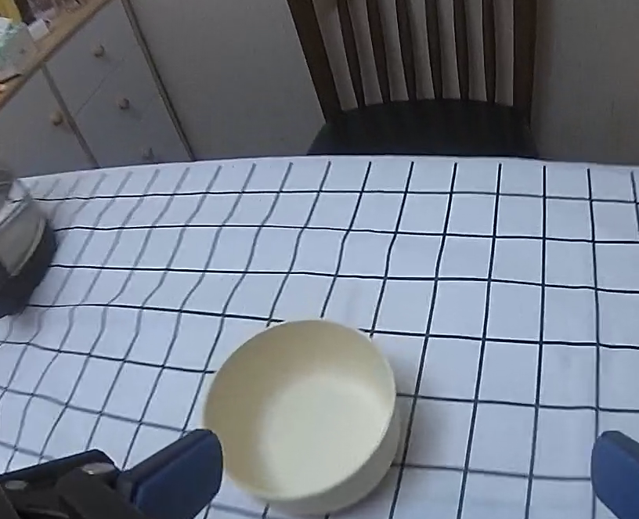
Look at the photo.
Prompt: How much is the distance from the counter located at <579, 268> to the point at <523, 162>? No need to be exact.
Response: About 13 centimetres apart.

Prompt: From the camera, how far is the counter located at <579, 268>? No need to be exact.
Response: Around 39 centimetres.

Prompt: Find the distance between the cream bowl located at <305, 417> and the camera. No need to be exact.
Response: Its depth is about 37 centimetres.

